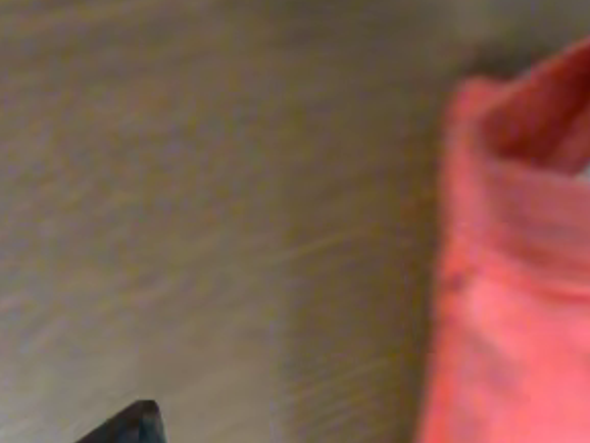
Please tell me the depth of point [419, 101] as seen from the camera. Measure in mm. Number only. 165
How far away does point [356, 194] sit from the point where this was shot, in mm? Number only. 167
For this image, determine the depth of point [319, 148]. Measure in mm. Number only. 164
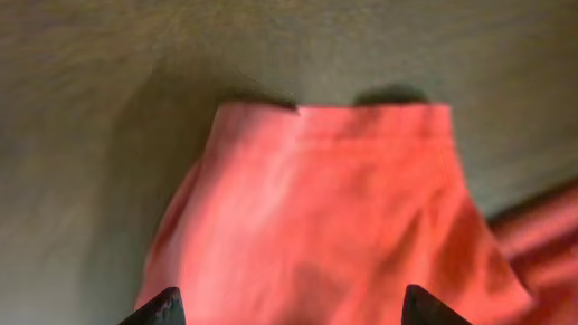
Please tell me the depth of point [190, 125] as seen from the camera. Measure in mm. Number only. 146
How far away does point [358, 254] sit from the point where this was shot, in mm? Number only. 179
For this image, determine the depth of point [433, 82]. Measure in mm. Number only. 178
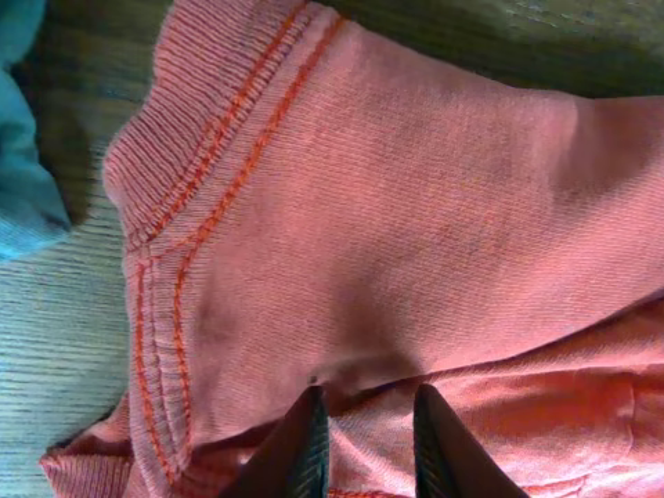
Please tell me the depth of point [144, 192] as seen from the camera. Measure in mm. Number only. 97
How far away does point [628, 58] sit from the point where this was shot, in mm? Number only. 108
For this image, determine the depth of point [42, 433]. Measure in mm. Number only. 124
